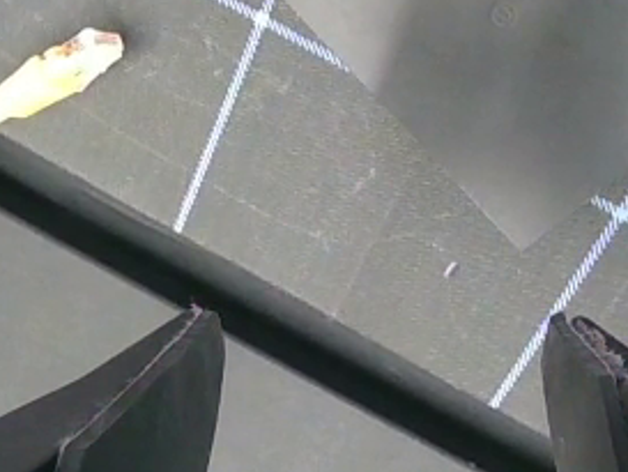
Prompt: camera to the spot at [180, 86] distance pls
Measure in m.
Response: 0.258 m, roughly.

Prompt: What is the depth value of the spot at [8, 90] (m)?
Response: Close to 0.265 m.

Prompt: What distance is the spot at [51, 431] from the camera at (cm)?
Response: Around 9.3 cm.

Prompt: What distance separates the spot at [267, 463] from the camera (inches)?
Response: It's about 11.6 in away.

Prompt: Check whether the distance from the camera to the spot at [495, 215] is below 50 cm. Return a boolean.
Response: True

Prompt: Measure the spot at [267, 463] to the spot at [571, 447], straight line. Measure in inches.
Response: Roughly 7.0 in in a straight line.

